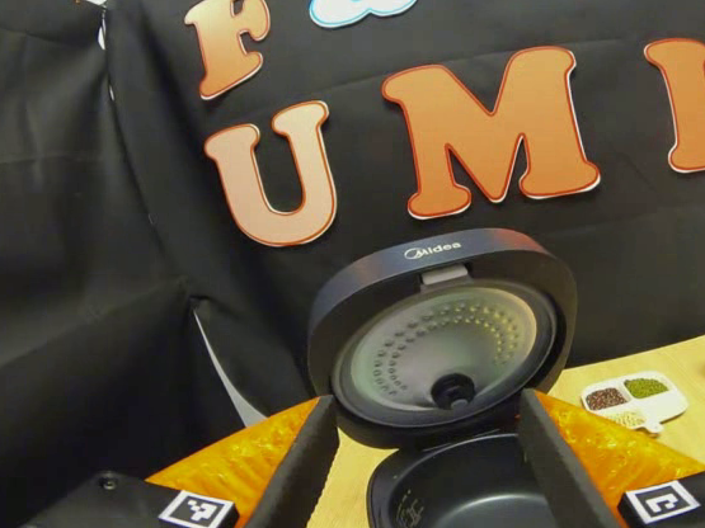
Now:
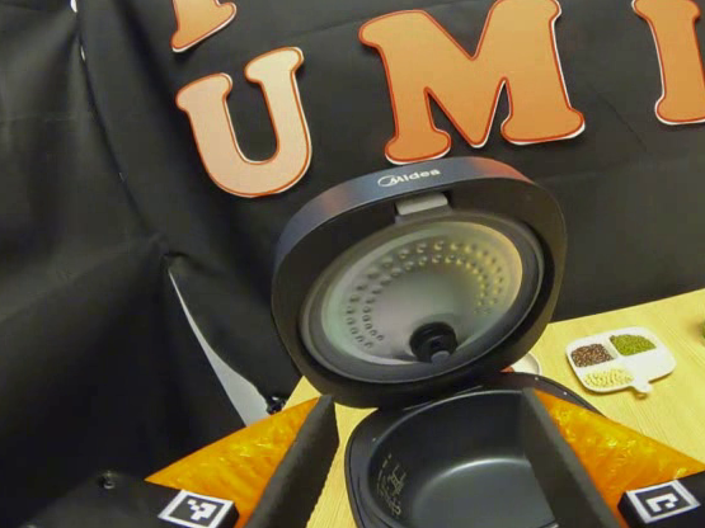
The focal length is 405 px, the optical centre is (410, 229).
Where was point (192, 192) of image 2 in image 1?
[219, 238]
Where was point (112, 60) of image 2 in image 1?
[140, 102]
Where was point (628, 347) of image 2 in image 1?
[641, 390]
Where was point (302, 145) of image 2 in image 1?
[328, 198]
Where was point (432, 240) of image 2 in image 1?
[454, 303]
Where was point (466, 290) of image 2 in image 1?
[484, 345]
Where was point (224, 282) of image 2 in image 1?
[248, 324]
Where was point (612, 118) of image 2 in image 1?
[627, 169]
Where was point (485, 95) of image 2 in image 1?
[504, 151]
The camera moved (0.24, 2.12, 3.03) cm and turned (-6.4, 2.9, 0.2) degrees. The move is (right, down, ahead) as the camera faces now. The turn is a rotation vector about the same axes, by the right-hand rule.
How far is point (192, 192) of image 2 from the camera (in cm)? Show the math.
Same point in image 1: (219, 238)
Lens distortion: too large to triangulate
Estimated depth ≈ 87.9 cm
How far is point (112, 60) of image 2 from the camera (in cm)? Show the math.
Same point in image 1: (140, 102)
Lens distortion: too large to triangulate
Estimated depth ≈ 72.6 cm
